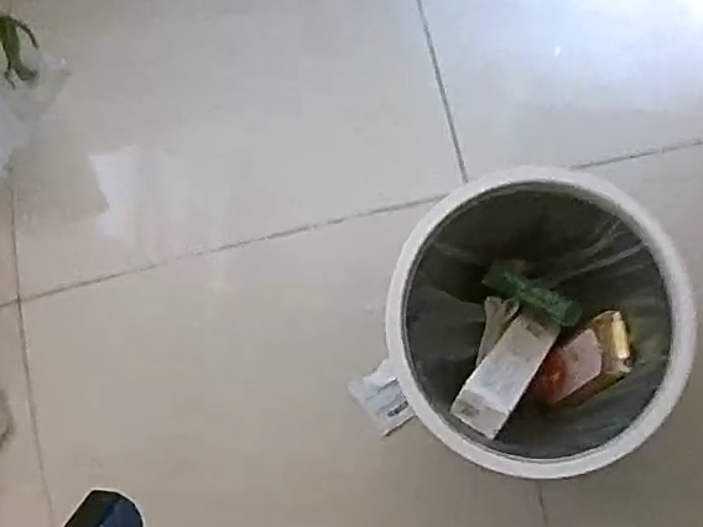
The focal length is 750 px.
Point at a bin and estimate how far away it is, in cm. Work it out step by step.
Location: (652, 267)
Edge pixels: (540, 167), (540, 480)
Apparent size = 480 − 167 = 313 px
Actual size ≈ 24.2 cm
Depth = focal length × actual size / apparent size = 750 × 24.2 / 313 = 58.0 cm
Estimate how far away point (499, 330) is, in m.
0.70
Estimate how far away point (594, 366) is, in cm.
66.8
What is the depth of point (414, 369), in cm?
56.6
